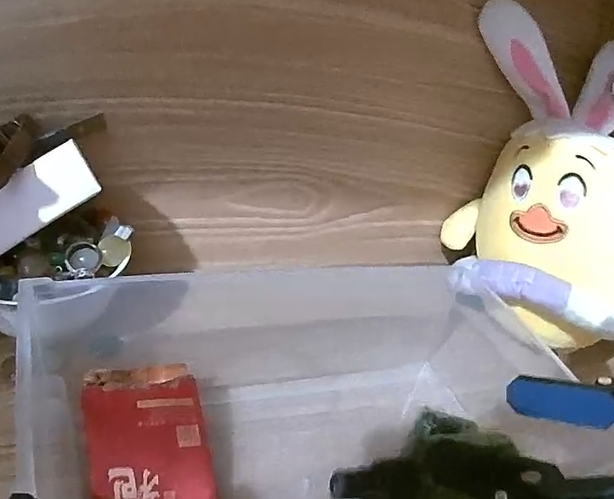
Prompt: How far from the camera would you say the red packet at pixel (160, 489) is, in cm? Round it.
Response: about 20 cm

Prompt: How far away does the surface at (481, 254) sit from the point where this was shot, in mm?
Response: about 414 mm

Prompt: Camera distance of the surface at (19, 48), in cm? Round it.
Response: about 27 cm

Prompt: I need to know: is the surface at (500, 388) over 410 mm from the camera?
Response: no

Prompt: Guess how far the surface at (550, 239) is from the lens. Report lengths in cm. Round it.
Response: about 35 cm

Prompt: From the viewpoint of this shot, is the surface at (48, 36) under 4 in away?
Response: no

